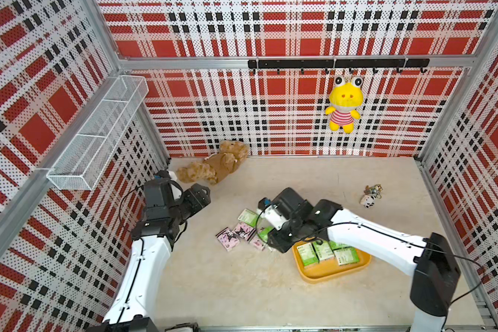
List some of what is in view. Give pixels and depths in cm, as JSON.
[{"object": "white black cow plush", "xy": [367, 201], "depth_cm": 106.1}, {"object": "fox figure keychain", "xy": [376, 190], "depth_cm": 110.3}, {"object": "yellow frog plush striped shirt", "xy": [347, 96], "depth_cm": 92.5}, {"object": "black hook rail", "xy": [375, 63], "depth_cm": 90.5}, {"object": "white wire mesh basket", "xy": [78, 167], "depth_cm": 69.4}, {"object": "brown teddy bear plush", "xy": [213, 168], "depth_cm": 107.4}]
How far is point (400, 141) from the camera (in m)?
1.22
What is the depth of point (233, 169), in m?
1.15
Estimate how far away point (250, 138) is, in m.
1.23
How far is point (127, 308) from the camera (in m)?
0.42
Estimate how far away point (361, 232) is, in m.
0.53
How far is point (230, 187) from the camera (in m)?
1.14
